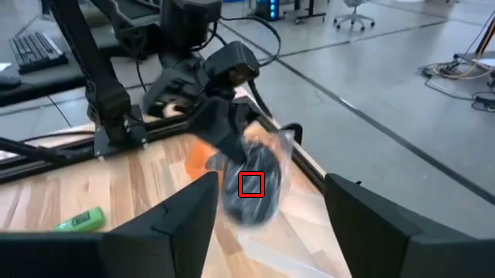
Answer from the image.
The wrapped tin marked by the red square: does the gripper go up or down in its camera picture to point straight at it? Down
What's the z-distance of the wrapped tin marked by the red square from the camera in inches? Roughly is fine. 11in
